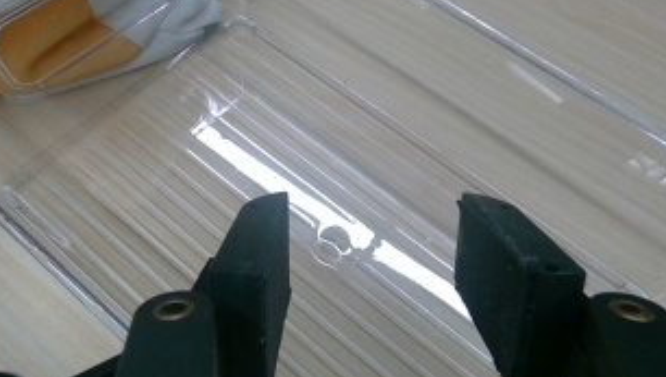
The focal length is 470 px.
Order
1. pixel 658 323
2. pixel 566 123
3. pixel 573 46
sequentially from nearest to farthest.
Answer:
pixel 658 323 → pixel 566 123 → pixel 573 46

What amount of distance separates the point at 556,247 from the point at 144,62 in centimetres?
22.5

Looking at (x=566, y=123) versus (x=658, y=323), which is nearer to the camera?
(x=658, y=323)

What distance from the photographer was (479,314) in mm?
89

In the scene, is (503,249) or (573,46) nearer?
(503,249)

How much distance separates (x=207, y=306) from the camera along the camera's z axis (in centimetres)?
6.9

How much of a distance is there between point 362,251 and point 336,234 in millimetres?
14

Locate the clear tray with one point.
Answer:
(527, 103)

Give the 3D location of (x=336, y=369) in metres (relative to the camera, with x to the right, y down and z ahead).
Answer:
(0.001, 0.072, 0.186)

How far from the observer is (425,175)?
0.762 ft

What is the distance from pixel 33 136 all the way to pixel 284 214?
183 millimetres

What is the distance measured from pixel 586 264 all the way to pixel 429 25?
159mm

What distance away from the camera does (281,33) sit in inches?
10.51

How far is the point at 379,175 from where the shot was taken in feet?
0.753

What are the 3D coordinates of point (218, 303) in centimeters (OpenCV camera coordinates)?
(-1.8, 1.8, 7.3)

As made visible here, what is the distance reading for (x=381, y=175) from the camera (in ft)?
0.754

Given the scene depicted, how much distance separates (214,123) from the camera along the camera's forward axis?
234mm

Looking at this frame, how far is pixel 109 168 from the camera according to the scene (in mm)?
217
